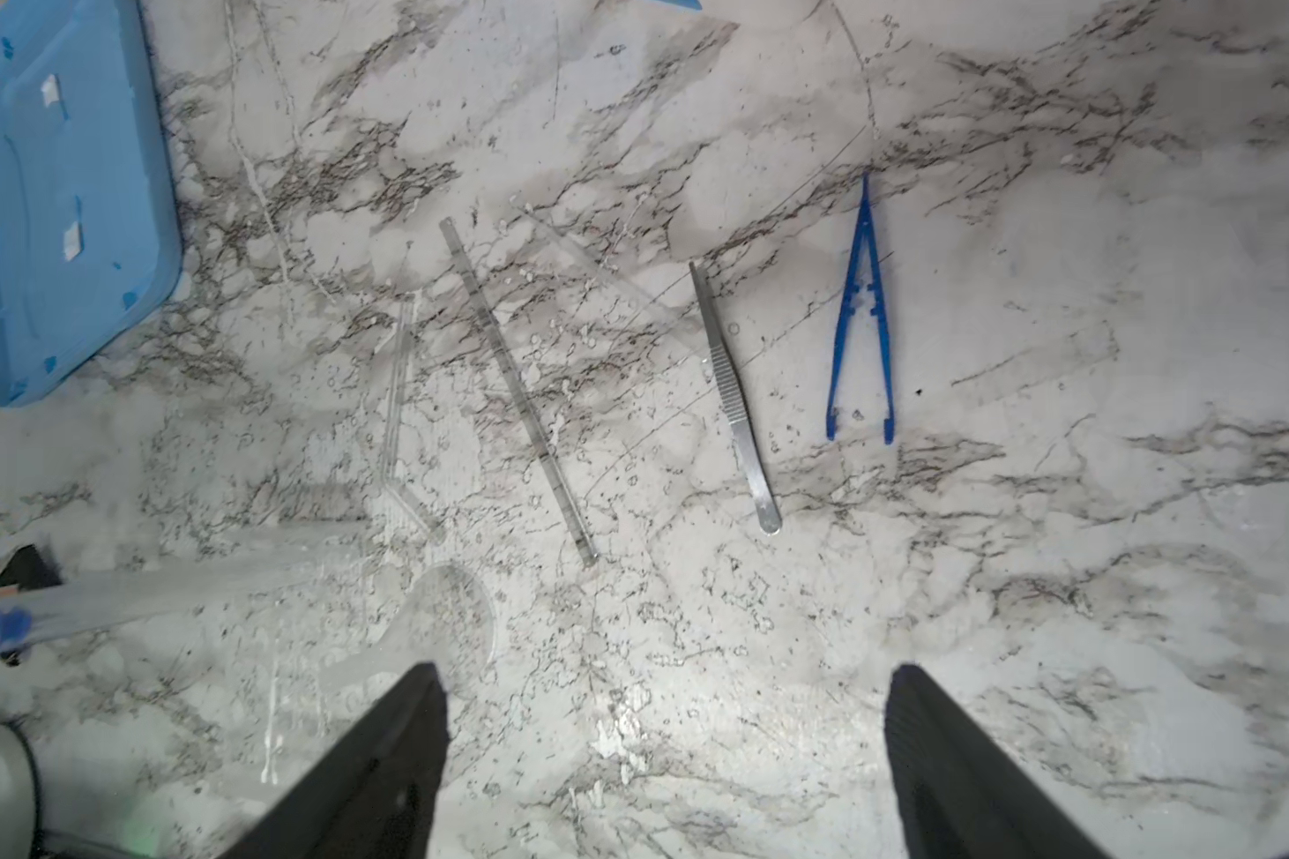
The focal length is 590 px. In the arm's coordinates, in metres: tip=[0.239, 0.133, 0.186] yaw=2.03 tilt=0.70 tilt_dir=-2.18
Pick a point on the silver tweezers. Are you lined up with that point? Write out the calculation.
Silver tweezers: pixel (731, 392)
Going straight down, the gripper lands at: (814, 542)
Offset right in the picture ≈ -0.032 m
Offset up in the picture ≈ 0.061 m
Picture right, in the arm's axes = (cos(yaw), sin(yaw)) = (cos(2.03), sin(2.03)) = (-0.443, 0.896)
Picture up, in the arm's axes = (-sin(yaw), cos(yaw)) = (-0.896, -0.443)
Move = offset right × picture right + offset up × picture up = -0.032 × (-0.443, 0.896) + 0.061 × (-0.896, -0.443) = (-0.040, -0.056) m
New position = tip + move = (0.239, 0.133) + (-0.040, -0.056) = (0.199, 0.077) m
Length of the move = √((-0.040)² + (-0.056)²) = 0.069 m
Lined up (within 0.02 m)? 0.069 ≥ 0.02, so no
